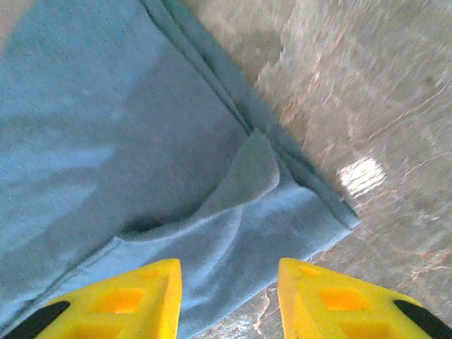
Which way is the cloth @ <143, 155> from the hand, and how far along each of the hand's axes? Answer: The arm brings its fingertips to the cloth @ <143, 155> by translating the gripper 0.051 metres to the left, 0.008 metres up and 0.080 metres forward.
